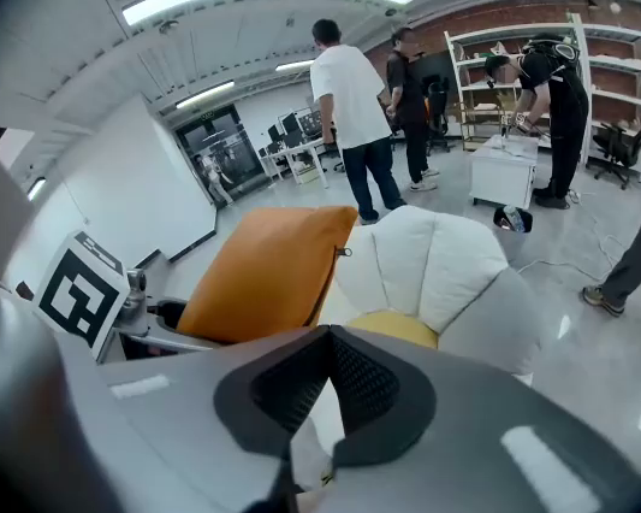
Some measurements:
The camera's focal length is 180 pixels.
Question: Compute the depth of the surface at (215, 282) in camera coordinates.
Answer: The camera is 0.16 m from the surface at (215, 282).

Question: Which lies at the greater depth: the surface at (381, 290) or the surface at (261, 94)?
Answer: The surface at (261, 94) is further.

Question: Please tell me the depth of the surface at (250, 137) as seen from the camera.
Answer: It's roughly 4.29 m from the lens.

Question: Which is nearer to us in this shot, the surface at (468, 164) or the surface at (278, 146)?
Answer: It's the surface at (468, 164).

